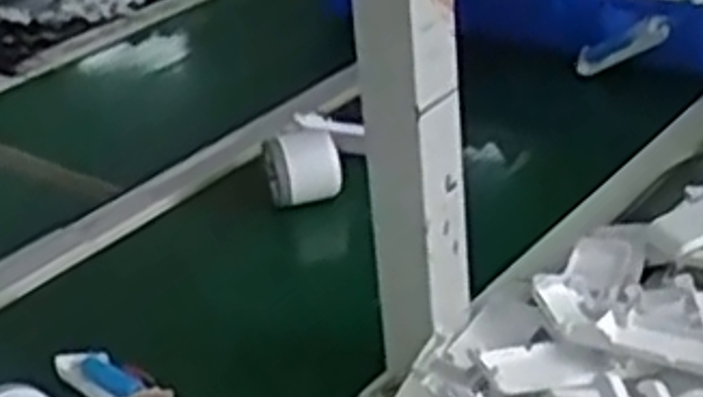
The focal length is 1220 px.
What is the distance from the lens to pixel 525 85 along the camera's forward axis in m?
1.15

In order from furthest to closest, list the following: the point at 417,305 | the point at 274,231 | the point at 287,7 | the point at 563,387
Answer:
the point at 287,7
the point at 274,231
the point at 417,305
the point at 563,387

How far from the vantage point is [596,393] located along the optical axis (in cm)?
62.0

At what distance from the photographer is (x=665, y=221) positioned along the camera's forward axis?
0.82 m

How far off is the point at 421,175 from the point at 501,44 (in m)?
0.51

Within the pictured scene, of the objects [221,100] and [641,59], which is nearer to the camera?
[641,59]

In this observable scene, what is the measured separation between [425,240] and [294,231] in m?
0.30

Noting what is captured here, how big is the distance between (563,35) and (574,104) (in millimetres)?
63

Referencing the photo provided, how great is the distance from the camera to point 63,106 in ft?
4.05

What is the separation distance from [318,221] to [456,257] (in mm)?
277

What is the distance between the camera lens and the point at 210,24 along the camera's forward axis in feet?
4.33

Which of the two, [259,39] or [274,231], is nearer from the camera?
[274,231]

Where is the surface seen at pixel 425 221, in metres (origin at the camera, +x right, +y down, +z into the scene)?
(0.042, 0.013, 0.686)

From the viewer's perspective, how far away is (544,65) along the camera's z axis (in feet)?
3.69

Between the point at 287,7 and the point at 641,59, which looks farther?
the point at 287,7

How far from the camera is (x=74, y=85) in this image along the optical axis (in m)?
1.25

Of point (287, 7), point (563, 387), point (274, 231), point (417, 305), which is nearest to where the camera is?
point (563, 387)

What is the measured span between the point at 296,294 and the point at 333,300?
0.03 m

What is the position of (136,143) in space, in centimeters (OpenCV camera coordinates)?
(-22.9, -5.9, 130.8)

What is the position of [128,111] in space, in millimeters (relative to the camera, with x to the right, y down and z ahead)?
(-240, -94, 1317)

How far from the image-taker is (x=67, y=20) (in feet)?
4.32

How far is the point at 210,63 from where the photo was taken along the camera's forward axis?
1.33 metres

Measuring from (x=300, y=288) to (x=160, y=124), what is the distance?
1.357 ft
